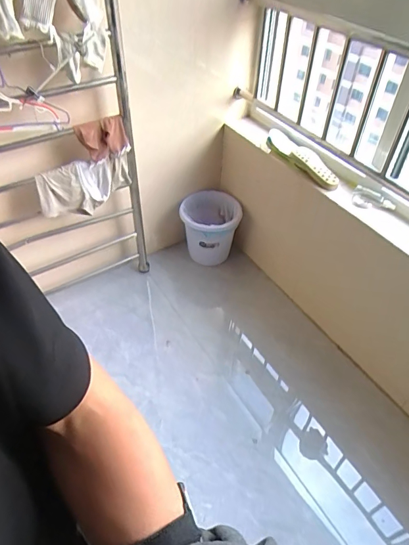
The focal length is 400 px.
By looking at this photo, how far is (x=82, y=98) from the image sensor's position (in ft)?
4.181

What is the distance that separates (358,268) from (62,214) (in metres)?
1.065

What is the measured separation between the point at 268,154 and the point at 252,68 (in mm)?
381

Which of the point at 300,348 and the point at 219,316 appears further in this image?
the point at 219,316

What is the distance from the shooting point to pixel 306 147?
143.1 centimetres

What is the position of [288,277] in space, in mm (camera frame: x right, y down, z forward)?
(372, 22, 1755)

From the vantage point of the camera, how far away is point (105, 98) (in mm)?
1294

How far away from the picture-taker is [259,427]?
1391 mm

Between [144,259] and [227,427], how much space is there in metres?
0.810

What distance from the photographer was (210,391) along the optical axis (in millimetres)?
1445

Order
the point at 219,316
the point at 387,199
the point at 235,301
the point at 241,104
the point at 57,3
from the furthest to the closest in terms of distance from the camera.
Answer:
the point at 219,316, the point at 235,301, the point at 241,104, the point at 387,199, the point at 57,3

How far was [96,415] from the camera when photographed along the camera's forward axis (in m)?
0.307

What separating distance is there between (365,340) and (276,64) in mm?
1202

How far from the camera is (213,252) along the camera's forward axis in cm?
181.2

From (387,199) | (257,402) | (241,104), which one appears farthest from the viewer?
(241,104)

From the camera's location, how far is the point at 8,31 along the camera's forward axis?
98.7 centimetres

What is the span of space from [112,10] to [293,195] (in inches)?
33.05

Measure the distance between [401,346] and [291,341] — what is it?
1.475ft

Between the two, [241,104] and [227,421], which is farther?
[241,104]

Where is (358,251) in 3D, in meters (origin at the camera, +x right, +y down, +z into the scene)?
(0.530, -0.074, 1.373)

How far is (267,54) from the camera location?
152.0 centimetres

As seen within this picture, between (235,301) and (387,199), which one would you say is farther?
(235,301)

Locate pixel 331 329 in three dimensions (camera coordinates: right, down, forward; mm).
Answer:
(522, 233, 1634)
